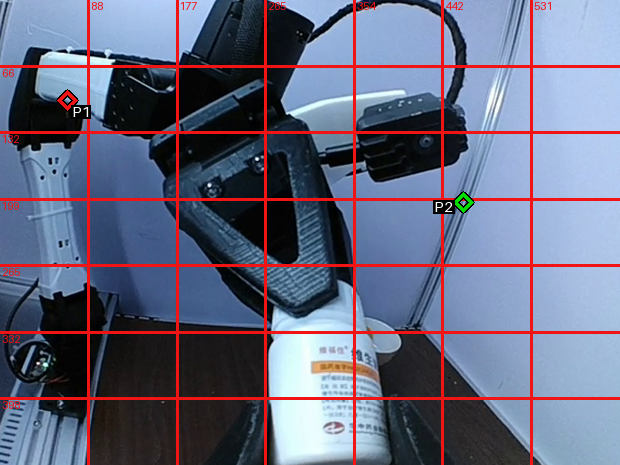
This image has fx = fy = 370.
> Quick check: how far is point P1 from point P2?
Approximately 80.9 centimetres.
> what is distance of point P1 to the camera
Approximately 28.9 centimetres.
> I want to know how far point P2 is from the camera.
Approximately 82.2 centimetres.
